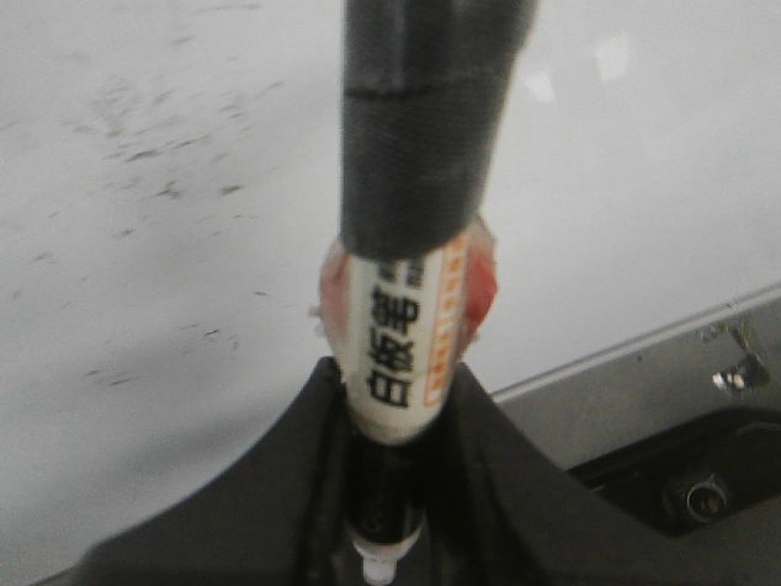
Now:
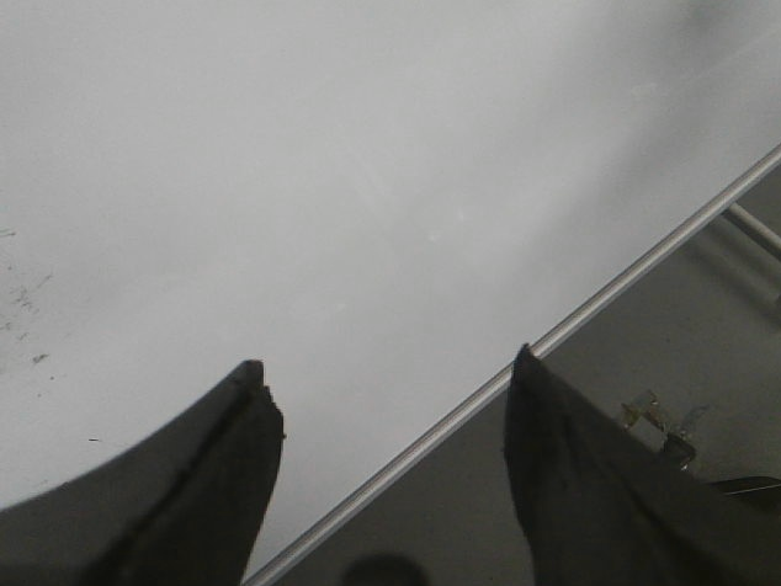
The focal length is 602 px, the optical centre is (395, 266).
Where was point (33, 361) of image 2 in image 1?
[221, 193]
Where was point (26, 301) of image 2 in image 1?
[232, 113]
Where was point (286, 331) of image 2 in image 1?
[515, 220]
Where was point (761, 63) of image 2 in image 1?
out of view
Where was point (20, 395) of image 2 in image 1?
[195, 230]
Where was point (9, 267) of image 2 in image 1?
[222, 61]
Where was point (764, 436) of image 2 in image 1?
out of view
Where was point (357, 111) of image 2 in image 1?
out of view
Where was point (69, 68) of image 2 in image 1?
out of view
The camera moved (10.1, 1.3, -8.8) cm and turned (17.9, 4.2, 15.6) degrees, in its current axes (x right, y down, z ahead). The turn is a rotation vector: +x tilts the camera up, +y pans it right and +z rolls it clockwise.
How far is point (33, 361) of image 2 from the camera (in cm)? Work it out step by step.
In image 1: (221, 193)
Lens distortion: small
Corrected for the turn = (221, 193) rotated by (-17.9, -4.2, -15.6) degrees = (180, 440)
Shift in x = 180 − 33 = 147 px
Pixels from centre = 180 − 395 = -215 px
Depth = (focal length × move right − pixels from centre × move ahead) / shift = (602 × 10.1 − (-215) × (-8.8)) / 147 = (6080.2 − 1892) / 147 = 4188.2 / 147 = 28.5 cm
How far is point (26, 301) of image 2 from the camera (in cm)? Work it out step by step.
In image 1: (232, 113)
Lens distortion: small
Corrected for the turn = (232, 113) rotated by (-17.9, -4.2, -15.6) degrees = (177, 356)
Shift in x = 177 − 26 = 151 px
Pixels from centre = 177 − 395 = -218 px
Depth = (focal length × move right − pixels from centre × move ahead) / shift = (602 × 10.1 − (-218) × (-8.8)) / 151 = (6080.2 − 1918.4) / 151 = 4161.8 / 151 = 27.6 cm
